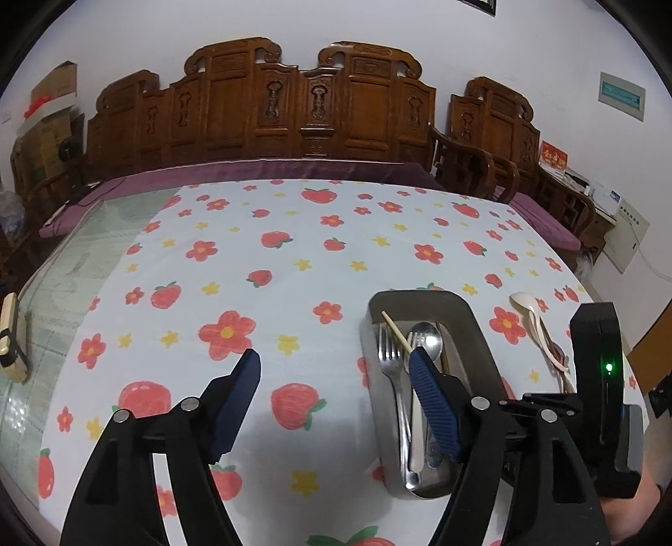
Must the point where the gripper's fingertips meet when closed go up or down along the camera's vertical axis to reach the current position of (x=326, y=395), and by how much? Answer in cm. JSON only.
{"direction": "down", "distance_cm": 7.3}

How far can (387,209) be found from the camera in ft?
1.76

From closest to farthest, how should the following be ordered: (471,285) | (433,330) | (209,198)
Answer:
(433,330) < (471,285) < (209,198)

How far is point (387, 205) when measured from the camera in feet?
1.81

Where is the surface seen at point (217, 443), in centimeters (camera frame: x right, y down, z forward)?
(-3.8, 5.1, 6.6)

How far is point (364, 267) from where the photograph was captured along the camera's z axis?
38.6cm

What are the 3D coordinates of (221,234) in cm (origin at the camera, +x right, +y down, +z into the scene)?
(-20.3, -9.1, 42.3)

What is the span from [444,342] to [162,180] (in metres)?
1.25

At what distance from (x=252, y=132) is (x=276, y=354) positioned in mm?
1190

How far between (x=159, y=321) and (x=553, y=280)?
2.384ft

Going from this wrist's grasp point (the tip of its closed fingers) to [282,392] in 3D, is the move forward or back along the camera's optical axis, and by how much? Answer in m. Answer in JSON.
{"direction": "forward", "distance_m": 0.106}

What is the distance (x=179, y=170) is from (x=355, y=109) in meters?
0.91

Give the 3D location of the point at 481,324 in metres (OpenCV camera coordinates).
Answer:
(0.206, 0.055, 0.321)

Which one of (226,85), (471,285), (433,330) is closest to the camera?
(433,330)

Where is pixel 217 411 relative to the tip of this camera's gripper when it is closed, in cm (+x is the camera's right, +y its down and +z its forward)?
(-3.9, 0.7, -5.8)

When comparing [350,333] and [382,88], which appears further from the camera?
[382,88]

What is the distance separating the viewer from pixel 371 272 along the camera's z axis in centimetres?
37.8

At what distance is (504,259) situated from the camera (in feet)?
1.48

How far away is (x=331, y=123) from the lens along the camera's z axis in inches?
42.18

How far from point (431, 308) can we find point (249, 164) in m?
1.06

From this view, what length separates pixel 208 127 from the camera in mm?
1009

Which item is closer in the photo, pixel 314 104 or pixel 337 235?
pixel 337 235

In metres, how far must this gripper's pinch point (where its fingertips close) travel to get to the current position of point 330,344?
0.16

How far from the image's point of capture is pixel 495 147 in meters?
1.14

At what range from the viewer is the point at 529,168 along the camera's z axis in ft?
3.87

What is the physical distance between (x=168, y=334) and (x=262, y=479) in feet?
0.67

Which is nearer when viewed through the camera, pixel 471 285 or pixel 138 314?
pixel 138 314
